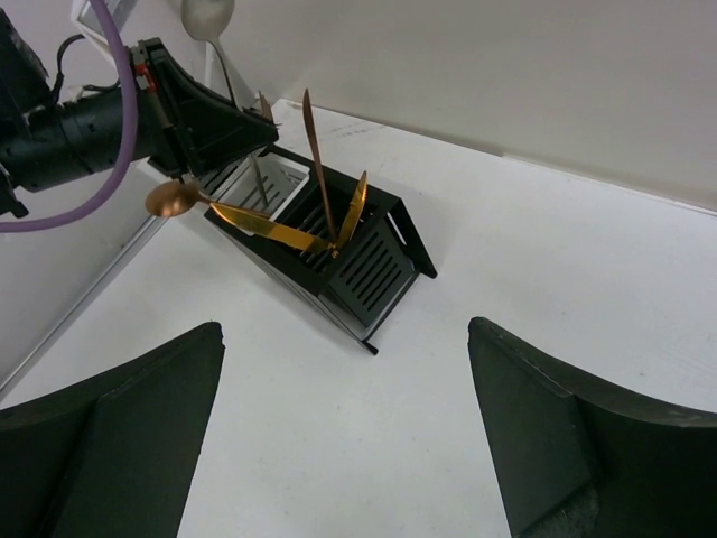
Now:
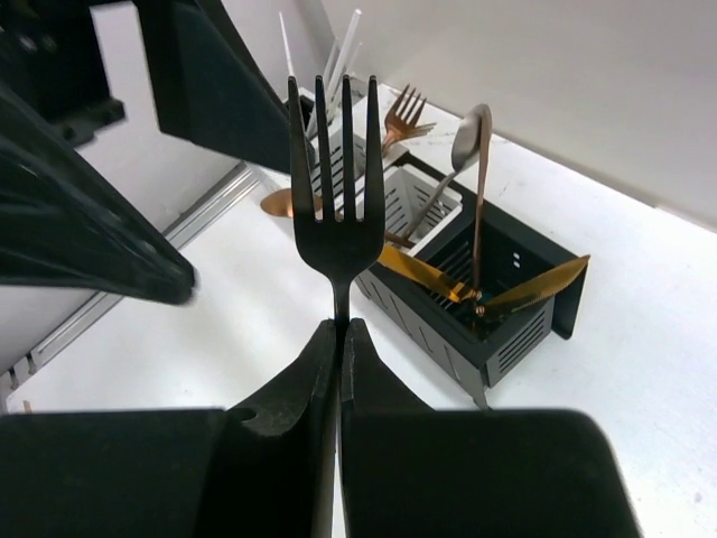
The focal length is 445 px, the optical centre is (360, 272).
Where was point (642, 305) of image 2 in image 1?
[492, 237]
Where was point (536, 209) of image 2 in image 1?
[407, 176]
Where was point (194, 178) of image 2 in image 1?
[129, 211]
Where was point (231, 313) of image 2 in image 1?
[163, 316]
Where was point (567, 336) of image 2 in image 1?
[434, 275]
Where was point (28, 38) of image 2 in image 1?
moved
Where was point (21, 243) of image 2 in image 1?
moved
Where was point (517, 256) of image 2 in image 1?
hidden
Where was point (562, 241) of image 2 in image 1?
[428, 198]
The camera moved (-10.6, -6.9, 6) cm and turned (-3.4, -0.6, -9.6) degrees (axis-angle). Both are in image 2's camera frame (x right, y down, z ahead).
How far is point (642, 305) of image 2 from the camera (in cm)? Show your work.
In image 1: (492, 237)
Lens distortion: small
Without the rotation = (492, 237) rotated by (3.4, 0.6, 9.6) degrees = (504, 233)
Disparity in x = 504 − 642 = -138 px
Pixels from centre = 504 − 360 = 144 px
Depth = (focal length × move right − pixels from centre × move ahead) / disparity = (445 × (-10.6) − 144 × 6) / (-138) = (-4717 − 864) / (-138) = -5581 / (-138) = 40.4 cm
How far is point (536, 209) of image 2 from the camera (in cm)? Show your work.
In image 1: (407, 176)
Lens distortion: small
Without the rotation = (407, 176) rotated by (3.4, 0.6, 9.6) degrees = (430, 158)
Disparity in x = 430 − 536 = -106 px
Pixels from centre = 430 − 360 = 70 px
Depth = (focal length × move right − pixels from centre × move ahead) / disparity = (445 × (-10.6) − 70 × 6) / (-106) = (-4717 − 420) / (-106) = -5137 / (-106) = 48.5 cm
